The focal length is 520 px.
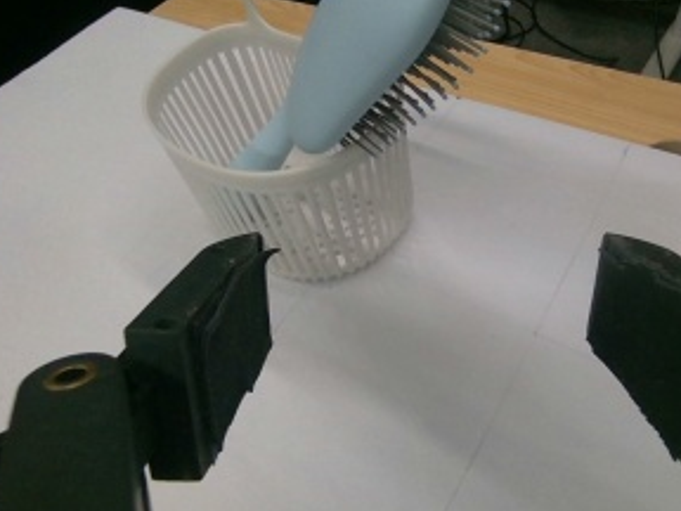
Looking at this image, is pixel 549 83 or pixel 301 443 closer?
pixel 301 443

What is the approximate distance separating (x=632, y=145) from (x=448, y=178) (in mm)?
117

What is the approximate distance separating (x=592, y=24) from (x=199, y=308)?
1773 millimetres

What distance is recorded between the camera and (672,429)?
7.4cm

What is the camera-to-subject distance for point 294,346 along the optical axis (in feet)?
0.885

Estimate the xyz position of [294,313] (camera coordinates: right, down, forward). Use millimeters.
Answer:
(-24, 31, 282)

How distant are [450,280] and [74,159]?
11.98 inches

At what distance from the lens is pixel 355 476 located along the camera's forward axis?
22.4 centimetres

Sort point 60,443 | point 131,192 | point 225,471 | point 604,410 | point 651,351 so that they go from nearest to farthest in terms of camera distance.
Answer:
point 60,443 < point 651,351 < point 604,410 < point 225,471 < point 131,192

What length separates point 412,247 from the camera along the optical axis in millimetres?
292

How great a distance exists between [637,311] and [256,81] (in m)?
0.276

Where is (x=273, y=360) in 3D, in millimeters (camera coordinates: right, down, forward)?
(-34, 54, 268)

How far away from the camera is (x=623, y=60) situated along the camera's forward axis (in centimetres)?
136.7

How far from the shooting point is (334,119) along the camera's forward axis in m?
0.191

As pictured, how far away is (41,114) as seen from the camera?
45.5cm

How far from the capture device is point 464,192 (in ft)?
1.011

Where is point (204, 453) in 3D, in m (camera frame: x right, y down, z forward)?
(-0.019, 0.028, 0.075)

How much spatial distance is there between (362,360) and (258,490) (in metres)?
0.074

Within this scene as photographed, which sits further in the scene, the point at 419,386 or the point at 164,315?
the point at 419,386

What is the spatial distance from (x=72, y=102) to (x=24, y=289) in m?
0.198

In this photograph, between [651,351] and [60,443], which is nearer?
[60,443]

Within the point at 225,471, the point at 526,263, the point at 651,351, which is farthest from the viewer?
the point at 526,263

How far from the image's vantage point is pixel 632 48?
4.564 ft
